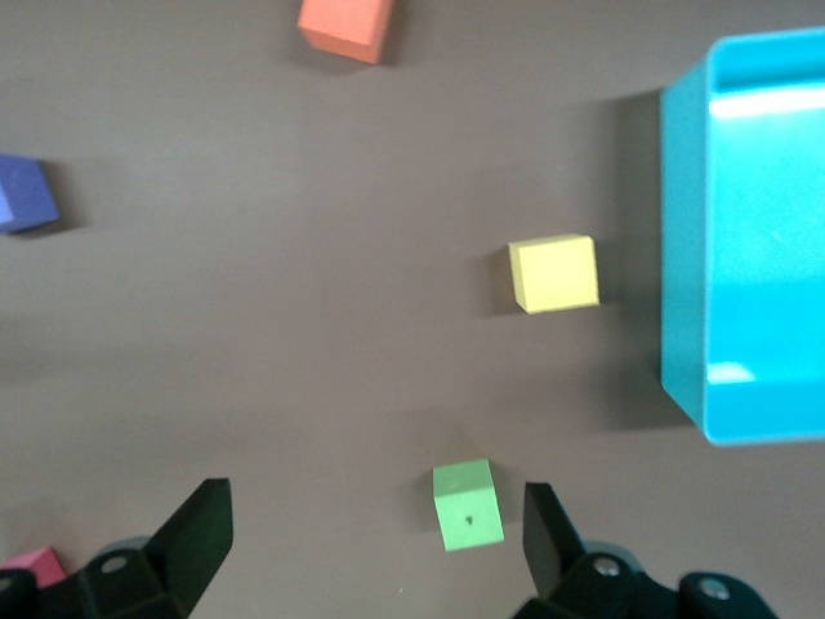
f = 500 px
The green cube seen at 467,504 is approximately 6.1 centimeters in width.
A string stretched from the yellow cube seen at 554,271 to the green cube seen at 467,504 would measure 24.2 centimeters.
